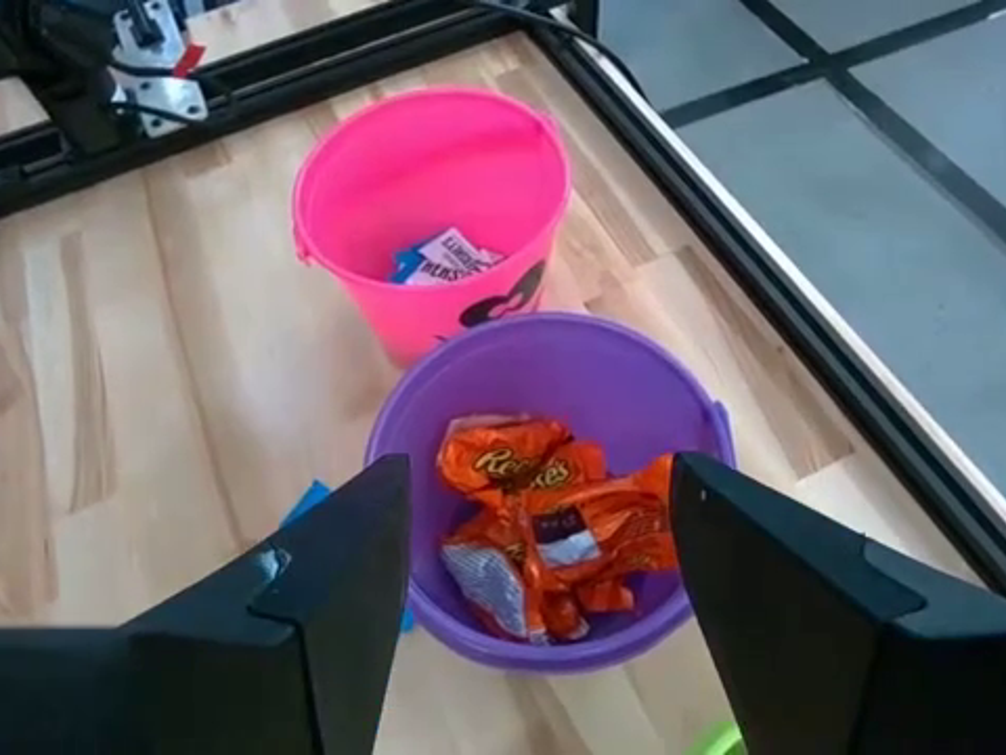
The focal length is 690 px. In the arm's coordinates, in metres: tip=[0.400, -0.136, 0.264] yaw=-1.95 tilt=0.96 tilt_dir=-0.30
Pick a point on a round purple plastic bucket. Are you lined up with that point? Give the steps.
Round purple plastic bucket: at (564, 368)
Where the gripper would land if lowered vertically: (574, 721)
Offset right in the image: about 0.005 m
Offset up in the image: about 0.141 m
Image right, in the arm's axes = (cos(yaw), sin(yaw)) = (cos(-1.95), sin(-1.95)) = (-0.370, -0.929)
Image up, in the arm's axes = (-sin(yaw), cos(yaw)) = (0.929, -0.370)
Move = offset right * image right + offset up * image up = 0.005 * (-0.370, -0.929) + 0.141 * (0.929, -0.370) = (0.129, -0.057) m
New position = tip + move = (0.400, -0.136) + (0.129, -0.057) = (0.529, -0.193) m
Length of the move = sqrt(0.129^2 + (-0.057)^2) = 0.141 m
Lined up (within 0.02 m)? 0.141 >= 0.02, so no
